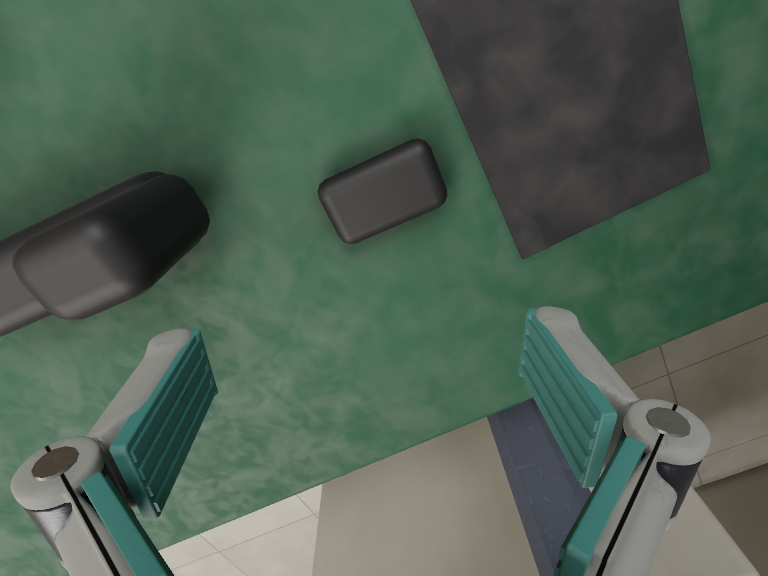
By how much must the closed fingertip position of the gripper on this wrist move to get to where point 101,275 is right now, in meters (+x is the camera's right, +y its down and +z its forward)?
(-0.149, -0.026, 0.102)

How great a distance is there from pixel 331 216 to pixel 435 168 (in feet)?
0.303

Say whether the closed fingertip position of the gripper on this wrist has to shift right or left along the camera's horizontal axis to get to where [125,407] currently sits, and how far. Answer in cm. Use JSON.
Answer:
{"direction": "left", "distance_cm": 5.3}

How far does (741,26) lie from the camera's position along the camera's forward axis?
0.323 meters

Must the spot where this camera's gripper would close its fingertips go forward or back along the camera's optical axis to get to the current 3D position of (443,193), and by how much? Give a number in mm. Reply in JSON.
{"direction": "forward", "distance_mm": 217}

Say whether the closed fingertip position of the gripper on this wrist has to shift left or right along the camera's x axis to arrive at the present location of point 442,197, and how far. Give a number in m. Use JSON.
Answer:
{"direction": "right", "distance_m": 0.053}

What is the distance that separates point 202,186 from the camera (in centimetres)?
36.5

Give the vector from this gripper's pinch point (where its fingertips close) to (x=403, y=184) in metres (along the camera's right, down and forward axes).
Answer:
(0.021, -0.101, 0.209)

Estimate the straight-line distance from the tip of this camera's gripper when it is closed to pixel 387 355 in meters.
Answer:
0.316

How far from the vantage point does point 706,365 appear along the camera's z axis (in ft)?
4.567

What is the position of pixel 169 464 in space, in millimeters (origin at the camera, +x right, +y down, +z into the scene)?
(-53, 43, 107)

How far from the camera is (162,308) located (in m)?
0.416

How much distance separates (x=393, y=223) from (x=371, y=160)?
0.053 metres

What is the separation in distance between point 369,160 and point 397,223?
0.182 feet

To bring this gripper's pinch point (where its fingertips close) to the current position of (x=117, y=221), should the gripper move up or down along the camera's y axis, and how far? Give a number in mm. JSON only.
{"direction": "up", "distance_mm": 56}

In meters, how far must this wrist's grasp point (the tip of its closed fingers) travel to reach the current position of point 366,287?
0.278

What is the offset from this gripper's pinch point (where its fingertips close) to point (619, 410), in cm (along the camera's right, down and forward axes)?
(5.8, 0.8, -3.8)

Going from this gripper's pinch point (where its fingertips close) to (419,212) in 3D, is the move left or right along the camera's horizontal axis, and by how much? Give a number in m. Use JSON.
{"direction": "right", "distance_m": 0.034}

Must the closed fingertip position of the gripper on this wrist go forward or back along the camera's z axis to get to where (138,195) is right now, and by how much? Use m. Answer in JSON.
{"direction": "forward", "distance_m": 0.139}

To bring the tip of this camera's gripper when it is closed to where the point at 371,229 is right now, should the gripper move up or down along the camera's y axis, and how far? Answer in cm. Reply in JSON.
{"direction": "up", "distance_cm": 6.8}
